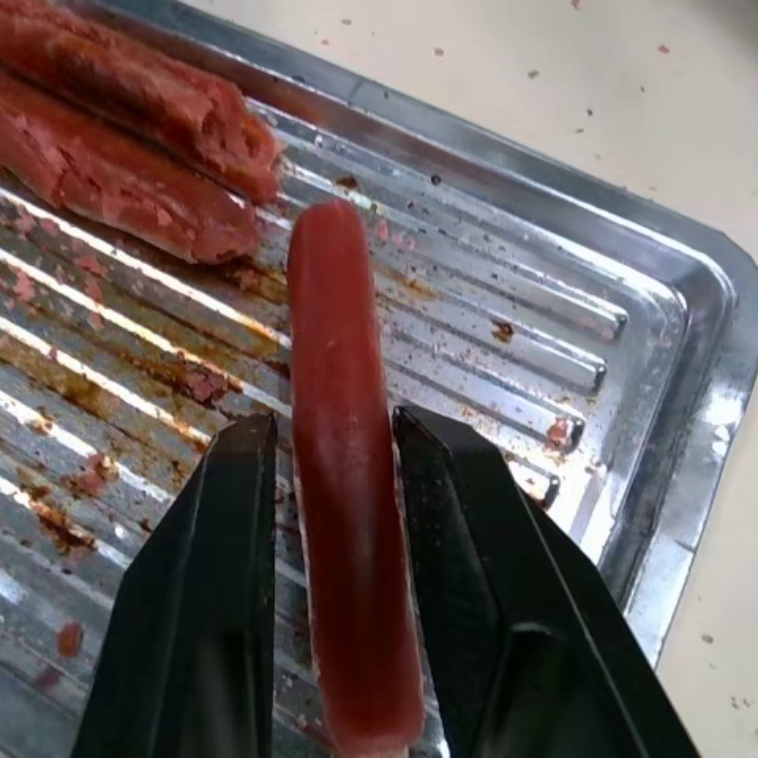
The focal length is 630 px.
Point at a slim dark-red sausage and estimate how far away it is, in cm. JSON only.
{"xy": [343, 472], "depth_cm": 9.7}
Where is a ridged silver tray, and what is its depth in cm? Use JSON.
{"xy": [697, 299], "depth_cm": 13.0}
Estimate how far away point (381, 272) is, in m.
0.133
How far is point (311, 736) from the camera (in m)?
0.099
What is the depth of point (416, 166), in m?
0.145
